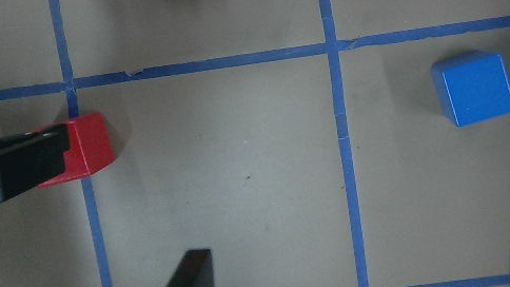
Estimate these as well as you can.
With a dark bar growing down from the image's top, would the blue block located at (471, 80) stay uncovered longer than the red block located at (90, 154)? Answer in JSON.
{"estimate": "no"}
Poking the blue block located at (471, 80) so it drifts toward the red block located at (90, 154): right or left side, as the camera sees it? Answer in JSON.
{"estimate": "right"}
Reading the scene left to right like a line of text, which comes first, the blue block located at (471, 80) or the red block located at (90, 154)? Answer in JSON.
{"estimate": "the red block"}
